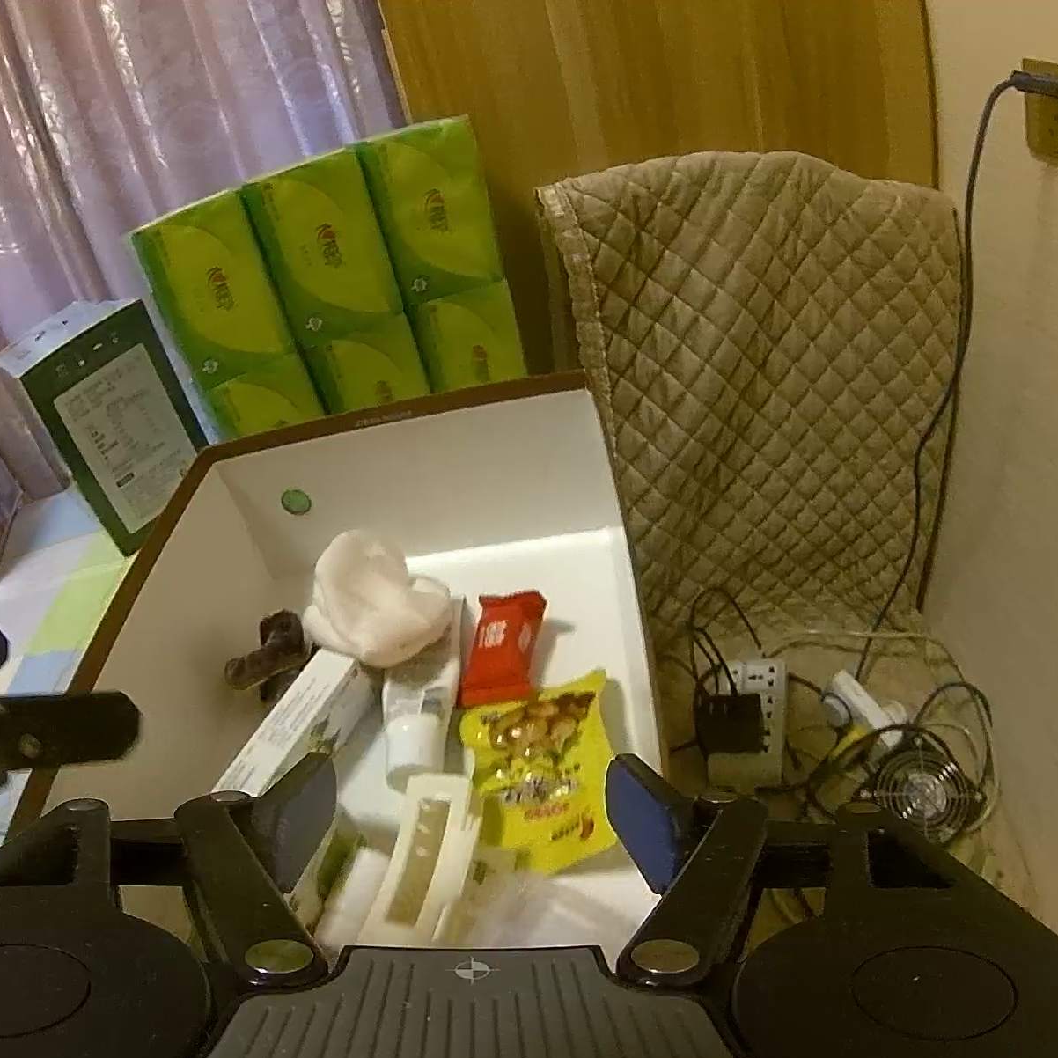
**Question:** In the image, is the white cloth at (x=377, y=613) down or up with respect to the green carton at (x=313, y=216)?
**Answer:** down

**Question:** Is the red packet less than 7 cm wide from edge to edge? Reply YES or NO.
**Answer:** YES

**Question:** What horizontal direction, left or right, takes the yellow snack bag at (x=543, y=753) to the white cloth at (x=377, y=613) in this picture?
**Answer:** left

